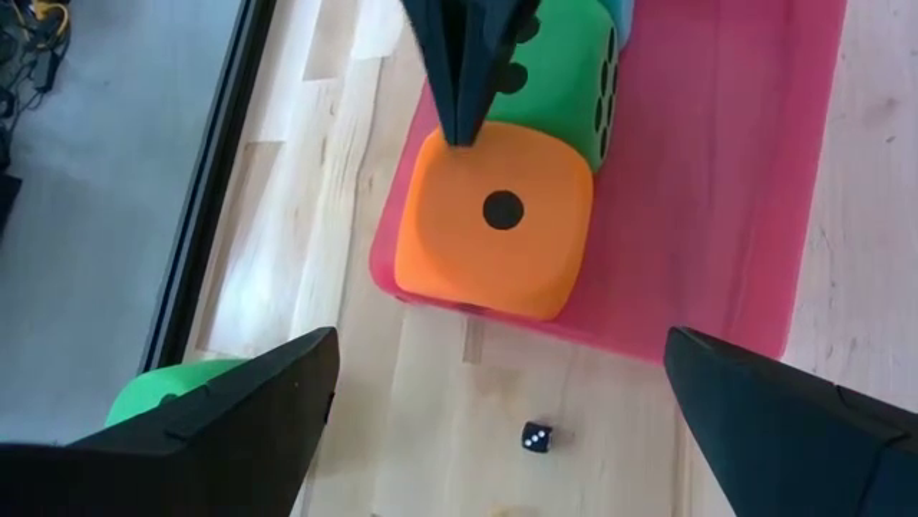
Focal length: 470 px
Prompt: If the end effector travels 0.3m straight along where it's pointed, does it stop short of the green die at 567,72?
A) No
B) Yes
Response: A

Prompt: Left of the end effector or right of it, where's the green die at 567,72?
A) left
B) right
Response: B

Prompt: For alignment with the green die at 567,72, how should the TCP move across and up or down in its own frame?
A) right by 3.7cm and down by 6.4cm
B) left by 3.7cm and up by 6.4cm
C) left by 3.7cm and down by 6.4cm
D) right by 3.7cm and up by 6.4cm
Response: D

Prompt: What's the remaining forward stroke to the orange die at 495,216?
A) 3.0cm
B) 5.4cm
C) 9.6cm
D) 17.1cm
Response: C

